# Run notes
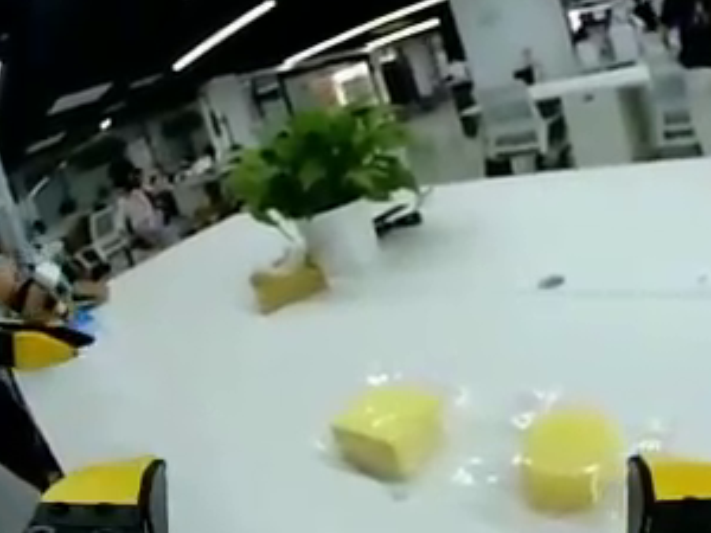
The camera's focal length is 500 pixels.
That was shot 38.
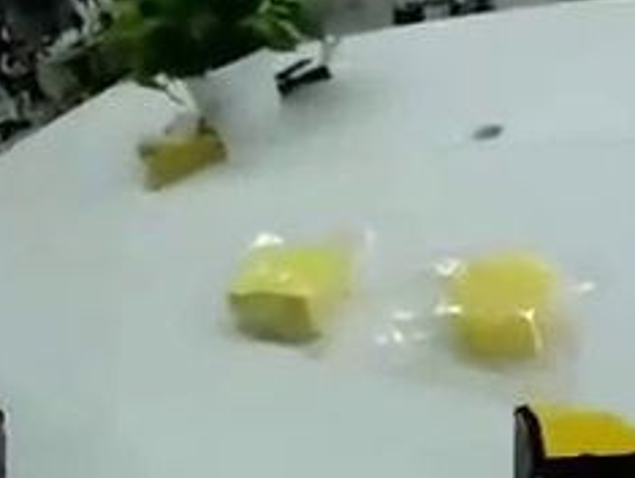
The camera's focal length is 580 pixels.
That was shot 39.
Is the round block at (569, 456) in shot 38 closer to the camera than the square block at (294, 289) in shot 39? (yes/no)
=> yes
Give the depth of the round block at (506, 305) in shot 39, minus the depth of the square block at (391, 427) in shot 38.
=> -88 millimetres
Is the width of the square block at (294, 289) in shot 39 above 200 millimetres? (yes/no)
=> no
